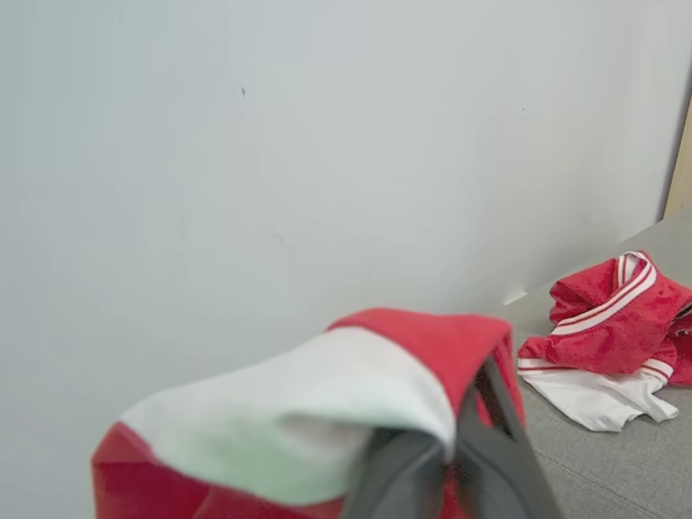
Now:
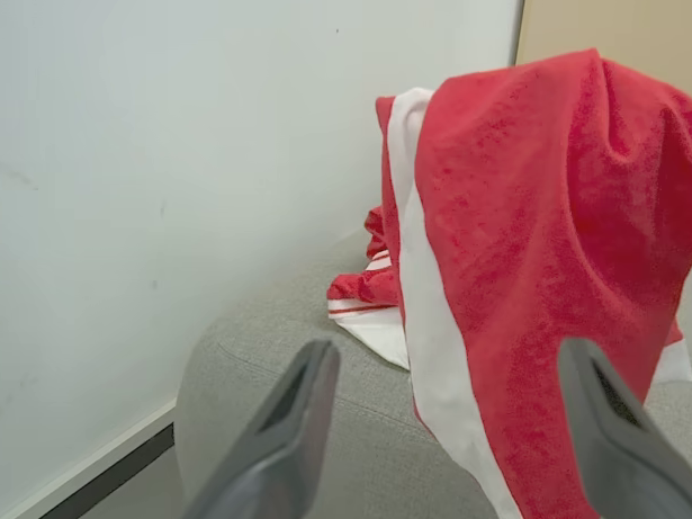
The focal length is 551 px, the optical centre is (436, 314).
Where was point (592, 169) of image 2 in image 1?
moved
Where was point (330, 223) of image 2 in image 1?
[505, 278]
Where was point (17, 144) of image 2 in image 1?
[275, 211]
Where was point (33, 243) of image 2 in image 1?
[275, 288]
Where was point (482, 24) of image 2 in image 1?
[653, 91]
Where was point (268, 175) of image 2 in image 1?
[452, 235]
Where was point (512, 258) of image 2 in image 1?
moved
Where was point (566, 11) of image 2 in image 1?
out of view
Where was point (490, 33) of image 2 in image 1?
[660, 99]
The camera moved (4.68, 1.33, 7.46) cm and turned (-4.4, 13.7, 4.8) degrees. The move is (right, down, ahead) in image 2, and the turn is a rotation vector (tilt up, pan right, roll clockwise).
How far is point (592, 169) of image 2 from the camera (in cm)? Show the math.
Same point in image 1: it moved, so can't triangulate
Depth by eye ≈ 20.2 cm
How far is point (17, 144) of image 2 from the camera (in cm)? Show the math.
Same point in image 1: (275, 211)
Lens distortion: too large to triangulate
Depth by eye ≈ 51.8 cm
